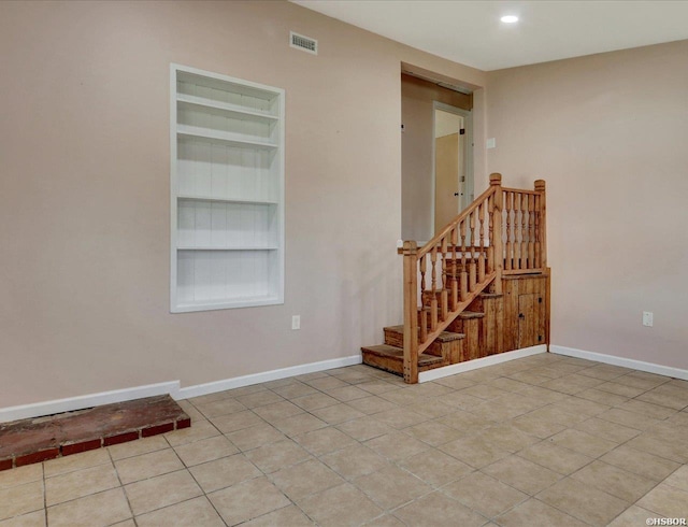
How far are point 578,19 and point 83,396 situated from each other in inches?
185

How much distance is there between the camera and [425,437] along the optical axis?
2.61 metres

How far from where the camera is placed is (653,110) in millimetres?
3957

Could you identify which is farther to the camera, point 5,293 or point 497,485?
point 5,293

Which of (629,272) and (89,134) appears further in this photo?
(629,272)

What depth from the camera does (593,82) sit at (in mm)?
4344

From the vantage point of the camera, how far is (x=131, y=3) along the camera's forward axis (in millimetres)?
3023

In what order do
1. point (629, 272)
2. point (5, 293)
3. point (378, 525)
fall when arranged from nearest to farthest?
point (378, 525)
point (5, 293)
point (629, 272)

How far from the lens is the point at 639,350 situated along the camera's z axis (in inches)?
160

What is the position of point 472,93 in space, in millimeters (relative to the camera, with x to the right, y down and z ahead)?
(1653, -2193, 5691)

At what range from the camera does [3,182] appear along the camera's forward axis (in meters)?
2.65

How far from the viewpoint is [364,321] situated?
4.30m

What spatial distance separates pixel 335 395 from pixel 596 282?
286 cm

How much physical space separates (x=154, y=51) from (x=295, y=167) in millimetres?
1320

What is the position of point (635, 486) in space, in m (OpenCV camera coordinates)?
(1.37, 1.04, 2.07)

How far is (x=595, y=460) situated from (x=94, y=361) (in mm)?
3060

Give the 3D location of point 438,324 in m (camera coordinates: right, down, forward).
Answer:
(0.83, 0.53, 3.88)

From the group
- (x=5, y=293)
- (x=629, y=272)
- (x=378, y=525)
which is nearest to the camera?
(x=378, y=525)

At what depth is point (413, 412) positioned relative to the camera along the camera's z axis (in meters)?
3.00

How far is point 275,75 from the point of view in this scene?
12.0 ft

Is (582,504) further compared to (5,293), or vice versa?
(5,293)

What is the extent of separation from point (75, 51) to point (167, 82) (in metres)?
0.56

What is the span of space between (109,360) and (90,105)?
66.7 inches
